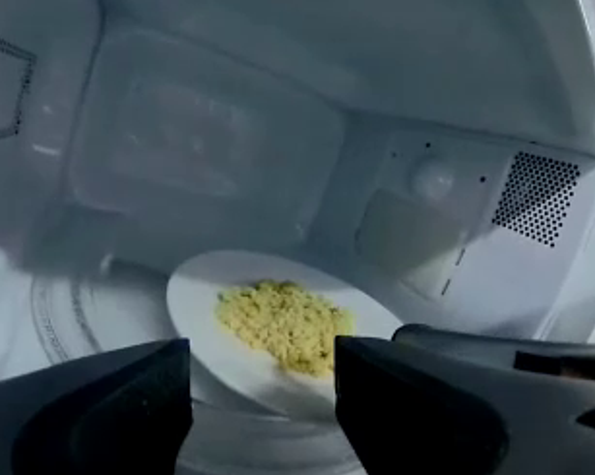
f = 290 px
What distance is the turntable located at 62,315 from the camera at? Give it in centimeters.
About 11.0 centimeters from the camera.
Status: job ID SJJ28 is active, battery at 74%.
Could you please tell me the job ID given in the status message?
SJJ28
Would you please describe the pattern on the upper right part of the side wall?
It has a cluster of small dark holes arranged in a grid-like pattern.
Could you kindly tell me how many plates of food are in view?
One plate.
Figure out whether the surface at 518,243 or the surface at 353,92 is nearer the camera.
The surface at 518,243, it seems.
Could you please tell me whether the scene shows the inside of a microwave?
Yes, it shows the inside of a microwave.
